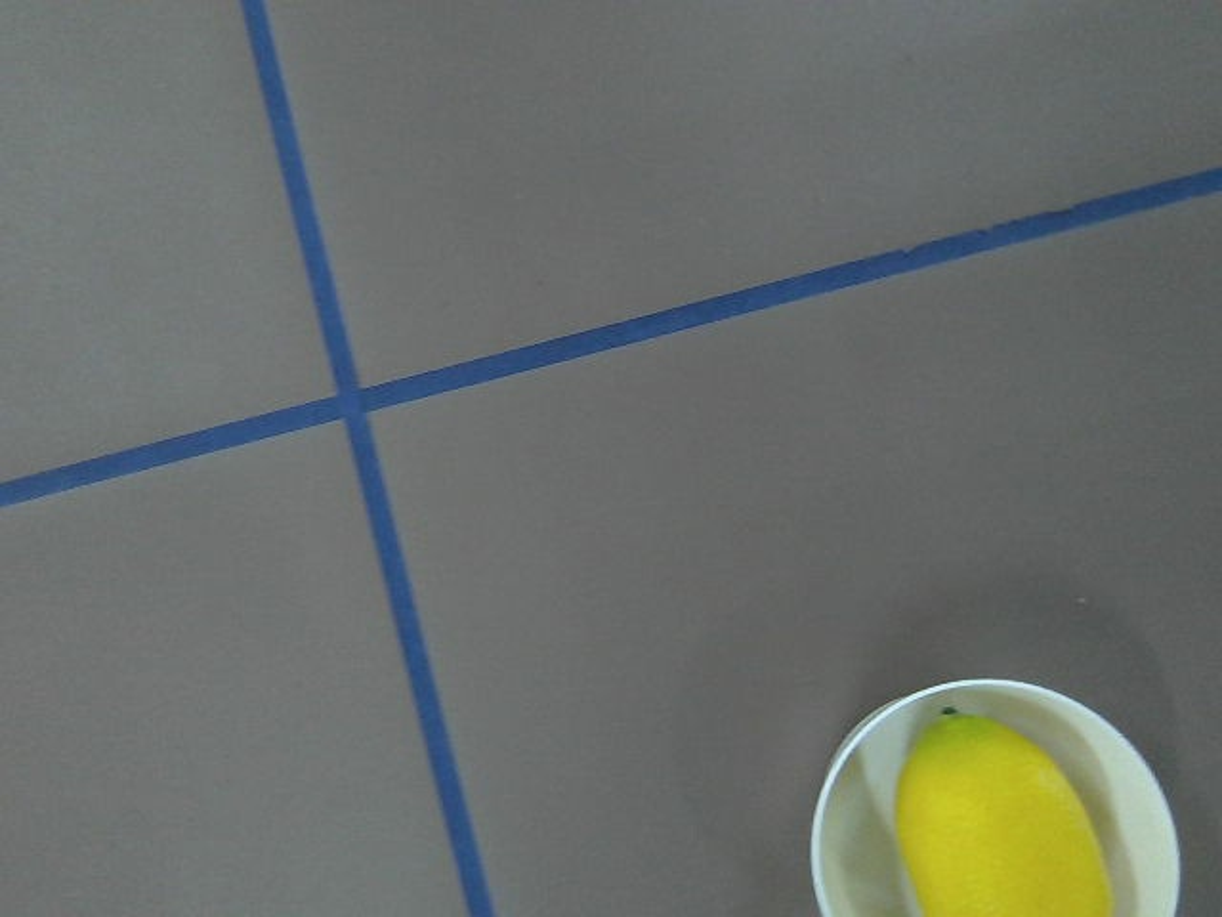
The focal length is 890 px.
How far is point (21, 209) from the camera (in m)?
0.376
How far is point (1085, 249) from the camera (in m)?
0.357
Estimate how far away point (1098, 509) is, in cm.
34.9
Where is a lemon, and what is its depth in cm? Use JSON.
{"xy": [999, 841], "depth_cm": 29.4}
